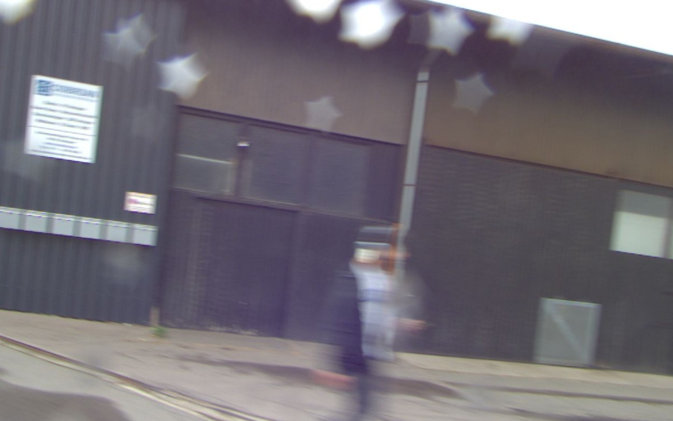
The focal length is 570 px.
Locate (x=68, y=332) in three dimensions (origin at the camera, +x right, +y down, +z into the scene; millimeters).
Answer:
(-3990, 1731, 8031)

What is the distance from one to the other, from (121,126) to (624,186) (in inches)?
387

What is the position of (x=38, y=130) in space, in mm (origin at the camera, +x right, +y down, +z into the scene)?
(-4753, -1228, 8851)

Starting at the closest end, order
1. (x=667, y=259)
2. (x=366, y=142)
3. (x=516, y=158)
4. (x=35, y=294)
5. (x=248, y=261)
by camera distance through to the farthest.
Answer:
(x=35, y=294) < (x=248, y=261) < (x=366, y=142) < (x=516, y=158) < (x=667, y=259)

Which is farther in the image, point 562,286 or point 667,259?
point 667,259

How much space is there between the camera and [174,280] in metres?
9.62

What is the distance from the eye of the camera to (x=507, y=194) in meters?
11.2

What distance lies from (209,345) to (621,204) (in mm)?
8782

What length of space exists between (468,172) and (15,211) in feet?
26.0

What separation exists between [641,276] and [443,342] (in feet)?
15.1

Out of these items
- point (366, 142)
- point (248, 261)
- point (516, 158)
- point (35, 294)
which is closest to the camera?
point (35, 294)

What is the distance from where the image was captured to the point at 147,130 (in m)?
9.35

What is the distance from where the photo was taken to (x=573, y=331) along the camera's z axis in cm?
1163

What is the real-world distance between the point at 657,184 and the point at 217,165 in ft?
29.6

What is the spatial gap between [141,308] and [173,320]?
2.06 feet

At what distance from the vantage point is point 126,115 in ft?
30.2

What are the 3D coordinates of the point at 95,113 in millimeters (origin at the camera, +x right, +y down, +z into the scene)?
(-3941, -1518, 9130)

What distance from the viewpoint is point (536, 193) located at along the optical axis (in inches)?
451

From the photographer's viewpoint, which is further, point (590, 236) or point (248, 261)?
point (590, 236)

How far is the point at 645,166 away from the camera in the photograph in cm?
1232

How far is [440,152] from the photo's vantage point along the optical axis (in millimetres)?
10911

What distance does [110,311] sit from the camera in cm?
906

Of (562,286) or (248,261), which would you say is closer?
(248,261)
